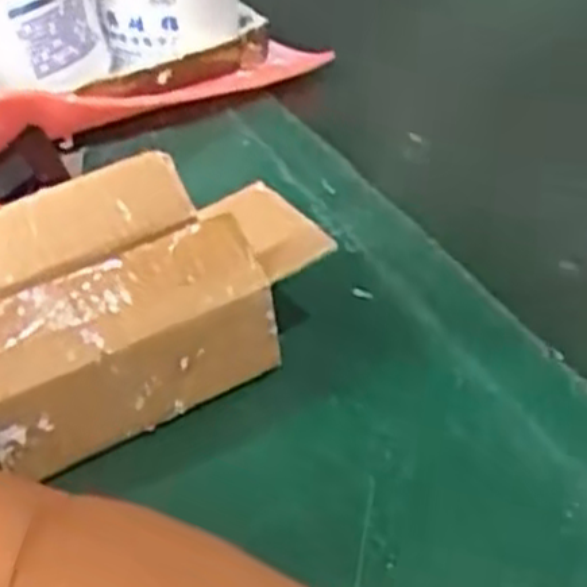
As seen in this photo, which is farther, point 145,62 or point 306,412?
point 145,62

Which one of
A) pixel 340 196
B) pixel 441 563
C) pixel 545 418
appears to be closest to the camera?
pixel 441 563

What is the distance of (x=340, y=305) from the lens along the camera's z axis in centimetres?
54.9

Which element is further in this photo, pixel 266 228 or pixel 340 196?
pixel 340 196

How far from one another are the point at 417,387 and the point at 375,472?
0.060 meters

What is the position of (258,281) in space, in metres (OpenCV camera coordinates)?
(-0.016, -0.006, 0.475)

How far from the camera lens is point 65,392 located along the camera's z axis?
0.442 metres

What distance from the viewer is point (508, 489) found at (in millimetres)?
434

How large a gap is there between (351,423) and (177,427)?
8.2cm

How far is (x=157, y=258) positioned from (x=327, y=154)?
0.248 metres

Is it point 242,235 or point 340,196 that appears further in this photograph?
point 340,196

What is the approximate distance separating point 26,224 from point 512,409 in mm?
257

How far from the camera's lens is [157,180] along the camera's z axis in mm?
527

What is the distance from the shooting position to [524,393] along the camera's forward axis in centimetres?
47.4

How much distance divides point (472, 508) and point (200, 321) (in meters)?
0.147

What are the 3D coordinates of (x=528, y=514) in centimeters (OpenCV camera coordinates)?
(9.8, 9.2, 42.2)

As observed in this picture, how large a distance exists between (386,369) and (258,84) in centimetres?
33.6

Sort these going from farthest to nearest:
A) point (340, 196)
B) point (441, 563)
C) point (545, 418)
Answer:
point (340, 196), point (545, 418), point (441, 563)

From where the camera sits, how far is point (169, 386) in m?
0.474

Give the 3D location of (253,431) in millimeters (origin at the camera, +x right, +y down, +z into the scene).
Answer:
(-19, 64, 475)

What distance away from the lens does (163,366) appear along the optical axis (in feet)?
1.533

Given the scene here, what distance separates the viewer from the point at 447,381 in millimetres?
487

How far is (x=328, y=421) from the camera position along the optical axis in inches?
18.87
